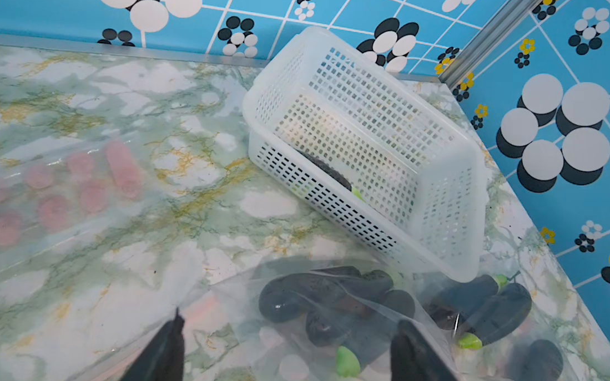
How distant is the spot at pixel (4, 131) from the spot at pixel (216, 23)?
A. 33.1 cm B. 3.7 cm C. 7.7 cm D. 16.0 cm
A. 33.1 cm
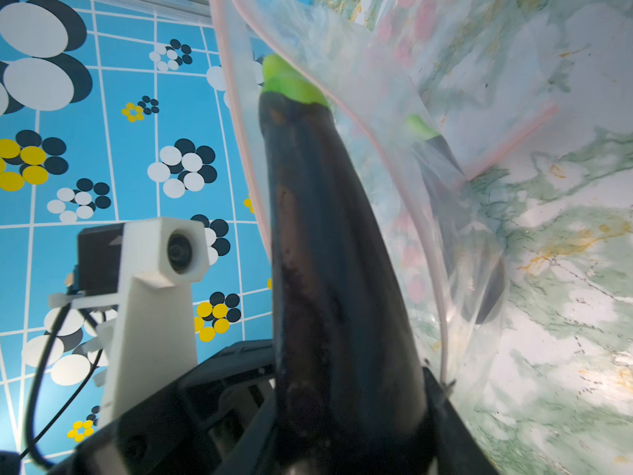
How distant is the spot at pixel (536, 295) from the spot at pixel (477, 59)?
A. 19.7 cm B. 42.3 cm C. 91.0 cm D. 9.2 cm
A. 19.7 cm
